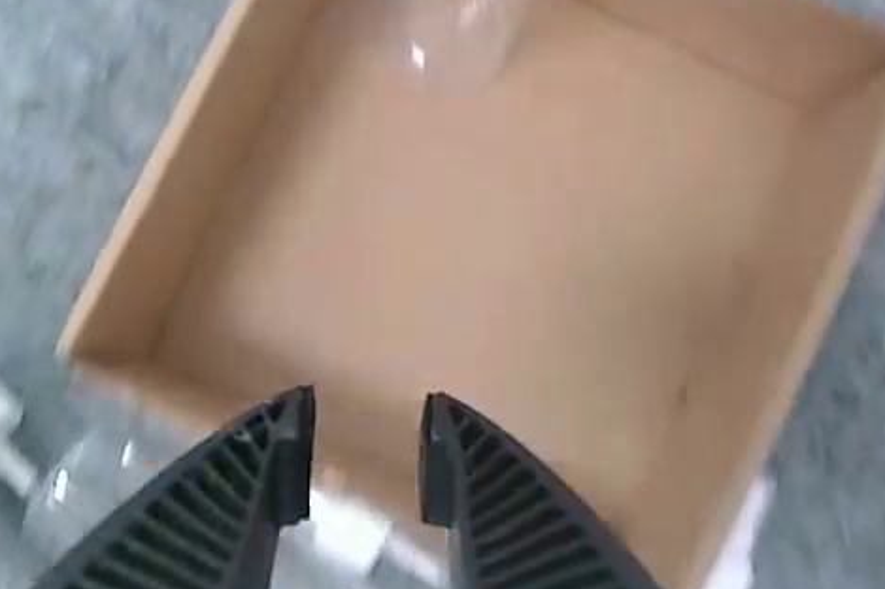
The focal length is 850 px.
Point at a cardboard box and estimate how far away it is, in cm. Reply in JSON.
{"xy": [601, 250], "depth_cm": 25.3}
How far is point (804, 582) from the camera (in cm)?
24.2
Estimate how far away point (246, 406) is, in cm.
24.0
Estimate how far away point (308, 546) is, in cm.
23.8
